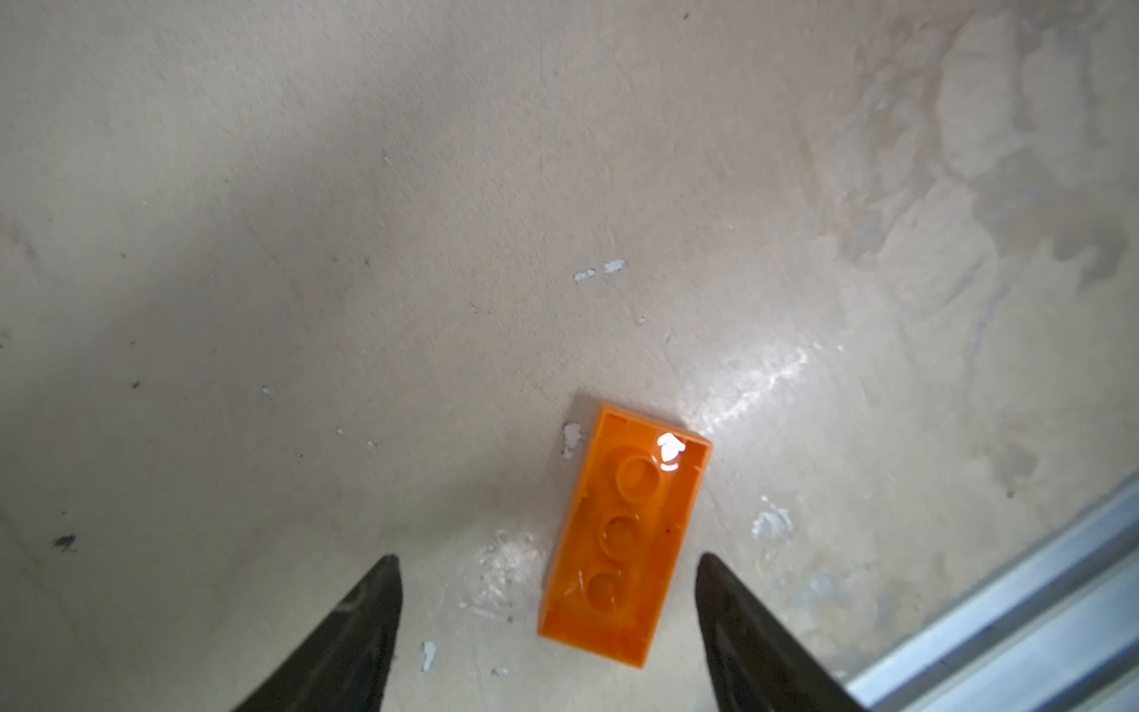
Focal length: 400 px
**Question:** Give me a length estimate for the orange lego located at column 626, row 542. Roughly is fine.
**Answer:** approximately 6 cm

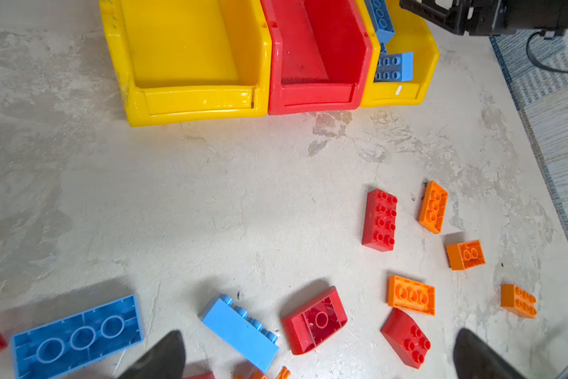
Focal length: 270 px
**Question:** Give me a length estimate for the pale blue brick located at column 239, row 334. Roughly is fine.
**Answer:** approximately 7 cm

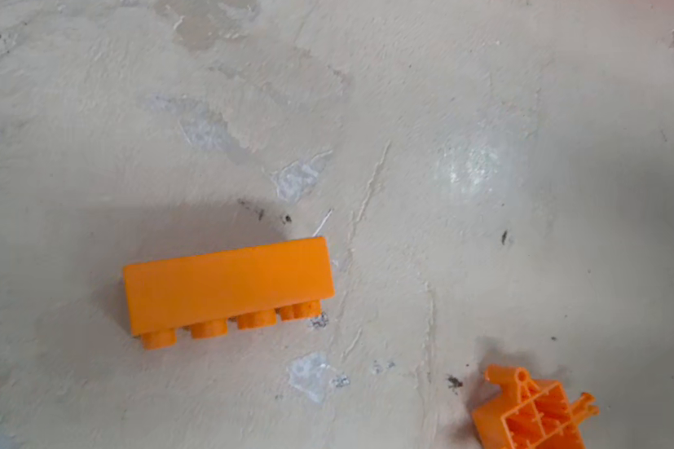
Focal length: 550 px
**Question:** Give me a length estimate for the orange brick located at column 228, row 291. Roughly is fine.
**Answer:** approximately 6 cm

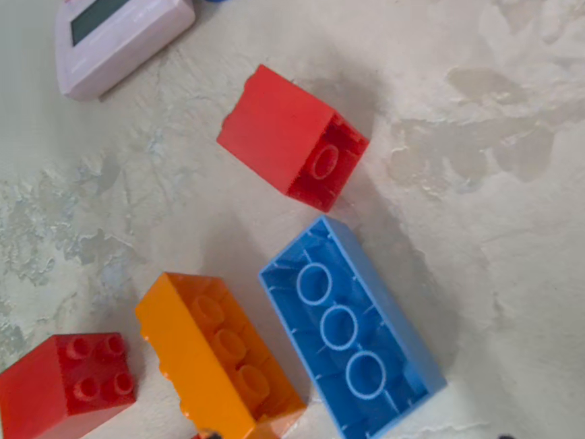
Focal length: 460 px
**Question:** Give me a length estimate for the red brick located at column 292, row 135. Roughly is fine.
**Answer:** approximately 5 cm

